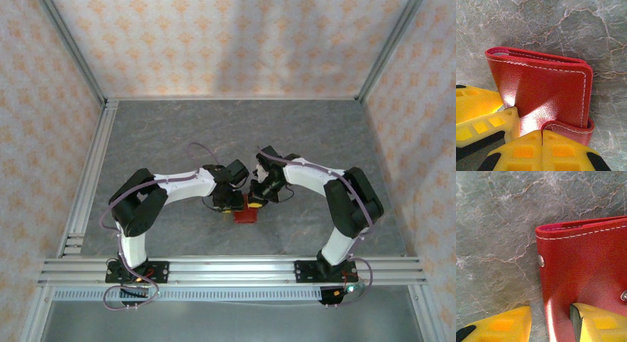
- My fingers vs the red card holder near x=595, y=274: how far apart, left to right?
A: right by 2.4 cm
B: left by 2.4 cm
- A
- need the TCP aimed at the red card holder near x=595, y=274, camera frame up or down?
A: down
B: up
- B
